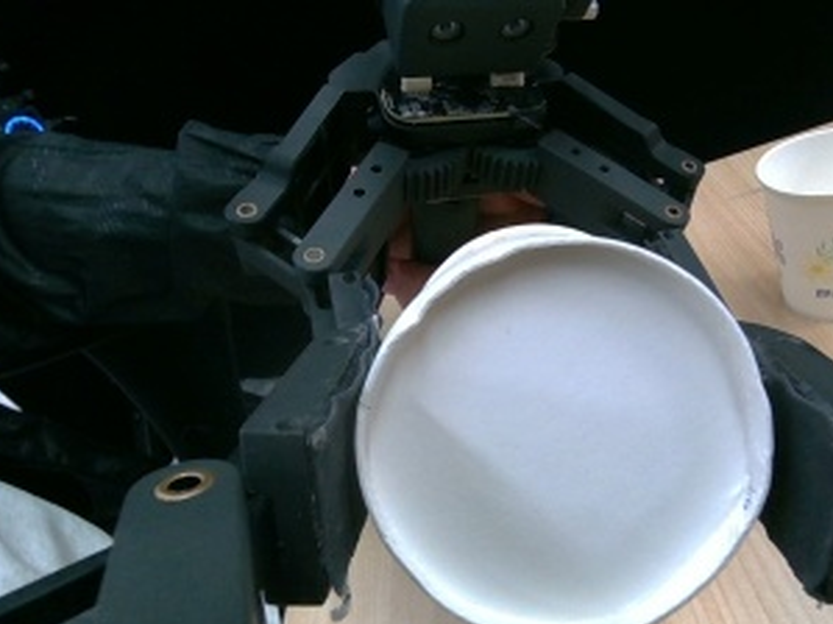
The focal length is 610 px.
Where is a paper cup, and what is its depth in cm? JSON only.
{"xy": [564, 413], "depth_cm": 8.0}
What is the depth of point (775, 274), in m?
0.364
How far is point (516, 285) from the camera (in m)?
0.078
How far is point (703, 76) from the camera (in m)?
0.843
